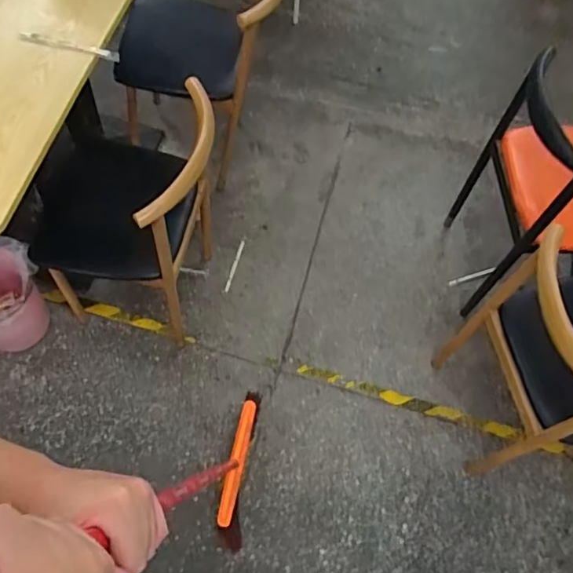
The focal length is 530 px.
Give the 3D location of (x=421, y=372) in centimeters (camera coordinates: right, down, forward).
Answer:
(38.2, 24.9, 154.7)

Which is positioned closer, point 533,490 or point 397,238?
point 533,490

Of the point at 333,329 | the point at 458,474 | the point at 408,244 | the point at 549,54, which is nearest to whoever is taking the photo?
the point at 549,54

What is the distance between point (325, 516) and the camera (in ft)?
4.402

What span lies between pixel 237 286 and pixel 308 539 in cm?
71.6

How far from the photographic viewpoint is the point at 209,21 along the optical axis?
5.266 feet

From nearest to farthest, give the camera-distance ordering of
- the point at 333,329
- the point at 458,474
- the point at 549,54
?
the point at 549,54 < the point at 458,474 < the point at 333,329

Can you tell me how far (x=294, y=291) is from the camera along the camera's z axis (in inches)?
64.31

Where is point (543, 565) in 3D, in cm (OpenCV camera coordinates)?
(63.2, 69.1, 133.8)

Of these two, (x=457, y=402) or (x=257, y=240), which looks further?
(x=257, y=240)

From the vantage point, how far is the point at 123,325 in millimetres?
1512

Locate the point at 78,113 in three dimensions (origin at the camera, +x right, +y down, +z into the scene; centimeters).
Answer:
(-58.7, -48.6, 149.4)

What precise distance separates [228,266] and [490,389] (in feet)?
2.776

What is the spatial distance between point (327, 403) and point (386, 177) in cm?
82.3

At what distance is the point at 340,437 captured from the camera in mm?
1429

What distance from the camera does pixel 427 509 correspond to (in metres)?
1.368

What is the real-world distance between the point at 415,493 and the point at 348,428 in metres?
0.230

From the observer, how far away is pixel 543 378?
4.007 ft

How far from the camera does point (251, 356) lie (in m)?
1.510

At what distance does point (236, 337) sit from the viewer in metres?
1.533

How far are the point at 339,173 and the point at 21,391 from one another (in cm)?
120.6

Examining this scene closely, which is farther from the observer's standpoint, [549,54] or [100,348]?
[100,348]

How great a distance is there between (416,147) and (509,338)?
0.875 metres
